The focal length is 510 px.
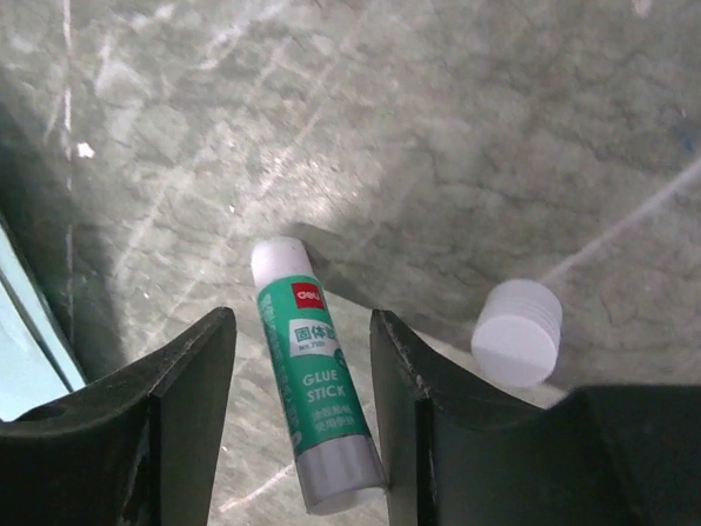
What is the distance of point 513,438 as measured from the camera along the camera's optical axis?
0.045m

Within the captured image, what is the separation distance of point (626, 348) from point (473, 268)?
0.141 feet

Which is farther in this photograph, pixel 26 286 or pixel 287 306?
pixel 26 286

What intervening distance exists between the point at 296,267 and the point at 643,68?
0.320 ft

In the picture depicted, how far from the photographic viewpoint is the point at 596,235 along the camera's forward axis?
0.414ft

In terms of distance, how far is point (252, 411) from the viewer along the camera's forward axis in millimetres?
204

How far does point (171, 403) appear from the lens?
8.5 centimetres

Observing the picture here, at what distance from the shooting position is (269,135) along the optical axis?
15.2 cm

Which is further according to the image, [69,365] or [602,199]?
[69,365]

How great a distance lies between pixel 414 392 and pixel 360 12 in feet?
0.311

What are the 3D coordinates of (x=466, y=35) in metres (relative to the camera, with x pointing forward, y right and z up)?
(0.120, 0.027, 0.053)

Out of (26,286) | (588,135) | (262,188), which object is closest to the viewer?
(588,135)

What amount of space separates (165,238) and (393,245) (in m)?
0.090

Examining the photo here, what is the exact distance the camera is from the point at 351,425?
0.121m

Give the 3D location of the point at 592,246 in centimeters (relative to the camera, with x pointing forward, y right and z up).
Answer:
(12.8, 5.9, 0.4)

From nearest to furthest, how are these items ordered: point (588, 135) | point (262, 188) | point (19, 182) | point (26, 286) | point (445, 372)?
point (445, 372)
point (588, 135)
point (262, 188)
point (19, 182)
point (26, 286)

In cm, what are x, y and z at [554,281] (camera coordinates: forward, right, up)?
(13.5, 5.3, -0.5)

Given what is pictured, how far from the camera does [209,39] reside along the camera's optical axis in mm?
147

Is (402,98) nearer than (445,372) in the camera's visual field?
No

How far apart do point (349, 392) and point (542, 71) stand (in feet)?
0.289

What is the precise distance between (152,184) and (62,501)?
14.2 centimetres

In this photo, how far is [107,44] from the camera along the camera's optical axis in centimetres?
16.2

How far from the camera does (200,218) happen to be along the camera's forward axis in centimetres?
17.5
